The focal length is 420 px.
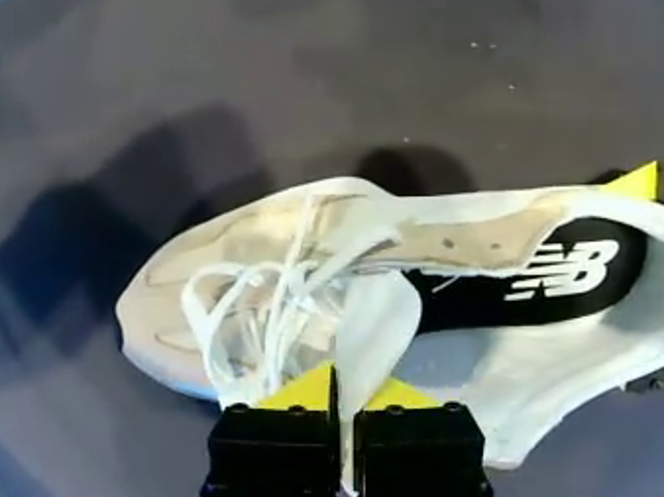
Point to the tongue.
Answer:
(376, 317)

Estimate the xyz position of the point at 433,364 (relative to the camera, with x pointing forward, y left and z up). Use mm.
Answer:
(189, -47, -56)

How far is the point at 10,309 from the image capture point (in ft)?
0.83

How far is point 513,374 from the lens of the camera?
0.555 feet

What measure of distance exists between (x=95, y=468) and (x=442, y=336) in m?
0.29

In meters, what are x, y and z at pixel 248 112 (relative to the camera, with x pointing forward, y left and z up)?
(0.223, 0.048, 0.076)

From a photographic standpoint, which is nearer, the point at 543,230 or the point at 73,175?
the point at 543,230

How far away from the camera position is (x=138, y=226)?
235mm

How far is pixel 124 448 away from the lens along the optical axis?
10.01 inches

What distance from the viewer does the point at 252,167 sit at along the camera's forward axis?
22.6 centimetres

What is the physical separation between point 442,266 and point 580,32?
20.2 cm

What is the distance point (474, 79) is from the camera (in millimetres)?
212

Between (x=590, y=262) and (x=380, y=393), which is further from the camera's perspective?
(x=590, y=262)

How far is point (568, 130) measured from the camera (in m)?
0.21

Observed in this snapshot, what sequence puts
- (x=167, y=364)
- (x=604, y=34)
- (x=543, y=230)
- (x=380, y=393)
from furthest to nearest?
(x=604, y=34)
(x=167, y=364)
(x=543, y=230)
(x=380, y=393)

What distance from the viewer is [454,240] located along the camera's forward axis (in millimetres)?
129

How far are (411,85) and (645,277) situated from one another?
166 mm

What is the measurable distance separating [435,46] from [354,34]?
0.154 ft
